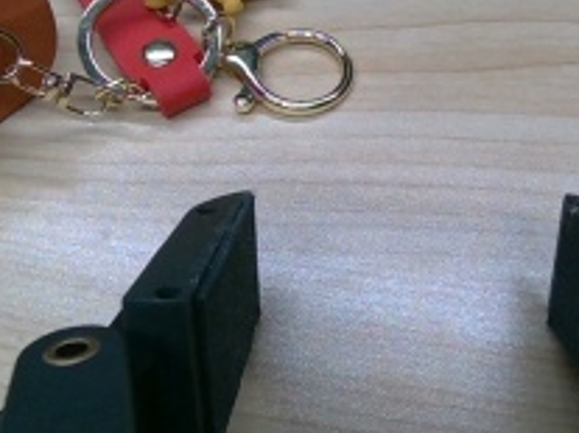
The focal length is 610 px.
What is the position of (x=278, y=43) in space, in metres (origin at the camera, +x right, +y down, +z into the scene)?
(-0.002, -0.040, 0.142)

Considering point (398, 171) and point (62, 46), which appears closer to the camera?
point (398, 171)

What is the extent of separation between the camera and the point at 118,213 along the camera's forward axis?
0.12 meters

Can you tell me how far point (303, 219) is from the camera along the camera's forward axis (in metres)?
0.12

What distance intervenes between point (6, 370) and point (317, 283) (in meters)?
0.06

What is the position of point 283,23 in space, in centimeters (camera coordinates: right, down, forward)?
(-0.1, -4.6, 14.6)

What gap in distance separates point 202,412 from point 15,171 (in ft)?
0.27

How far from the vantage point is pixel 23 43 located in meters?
0.13

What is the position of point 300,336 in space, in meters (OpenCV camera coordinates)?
(0.002, 0.021, 0.108)

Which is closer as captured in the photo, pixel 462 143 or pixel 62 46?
pixel 462 143

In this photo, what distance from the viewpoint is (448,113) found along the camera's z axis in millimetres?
129

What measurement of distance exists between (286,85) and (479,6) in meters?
0.05

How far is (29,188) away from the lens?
128mm

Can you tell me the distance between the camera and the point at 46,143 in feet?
0.44

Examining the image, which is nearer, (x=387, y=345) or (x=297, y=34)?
(x=387, y=345)

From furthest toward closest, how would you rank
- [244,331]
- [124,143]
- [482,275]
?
1. [124,143]
2. [482,275]
3. [244,331]

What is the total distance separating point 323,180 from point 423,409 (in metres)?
0.05

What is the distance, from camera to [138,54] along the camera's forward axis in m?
0.14

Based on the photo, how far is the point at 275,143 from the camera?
0.13m

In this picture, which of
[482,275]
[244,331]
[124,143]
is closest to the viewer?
[244,331]

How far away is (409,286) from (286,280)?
0.02 meters

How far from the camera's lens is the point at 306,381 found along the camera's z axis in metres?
0.10

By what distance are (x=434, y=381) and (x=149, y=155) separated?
7.3cm
